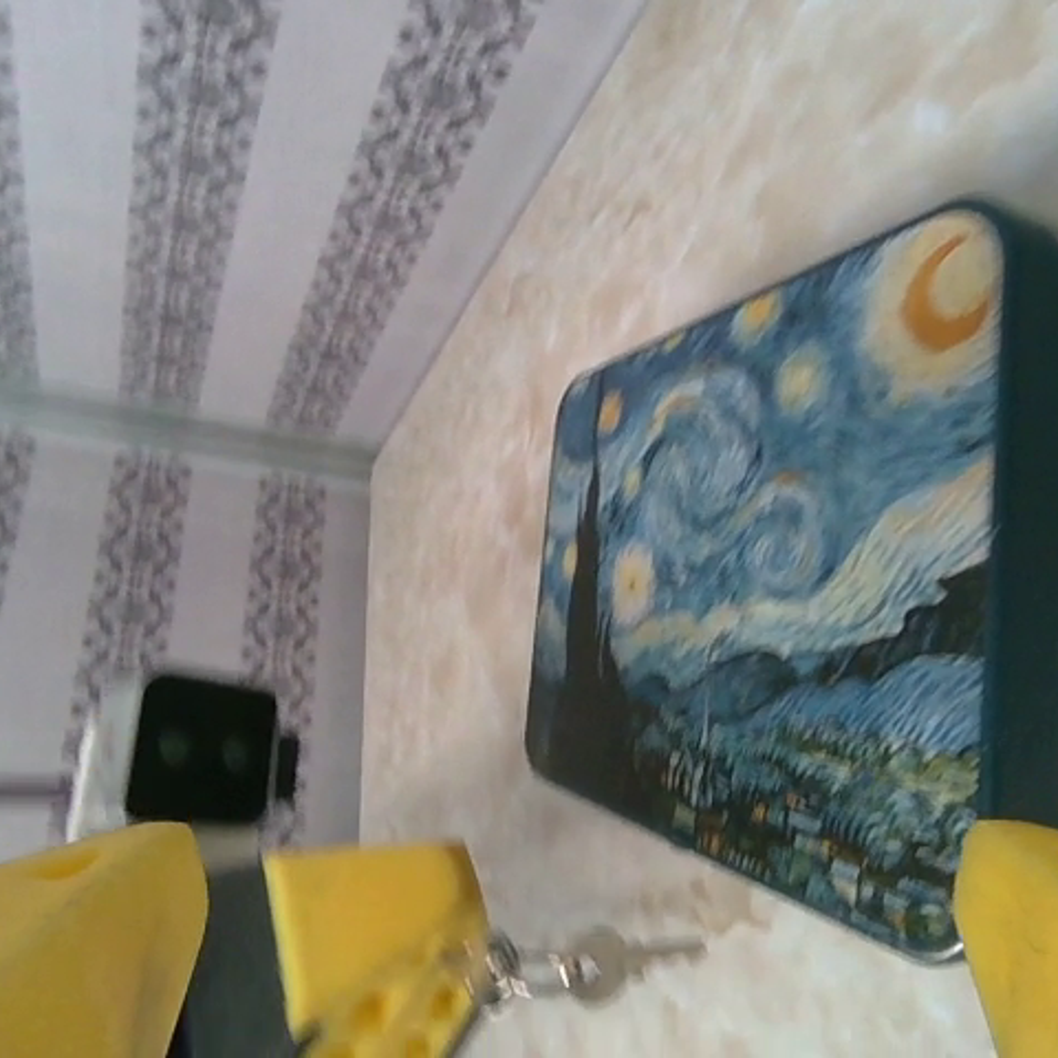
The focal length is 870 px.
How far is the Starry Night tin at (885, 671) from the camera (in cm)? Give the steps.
True size ≈ 12.6 cm
Edges: (880, 939), (894, 231)
Size in pixels = √((894 − 880)² + (939 − 231)²) = 708 px
Distance = focal length × true size / size in pixels = 870 × 12.6 / 708 = 15.5 cm
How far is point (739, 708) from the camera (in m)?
0.18
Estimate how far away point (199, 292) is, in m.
0.69
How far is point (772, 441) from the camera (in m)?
0.19
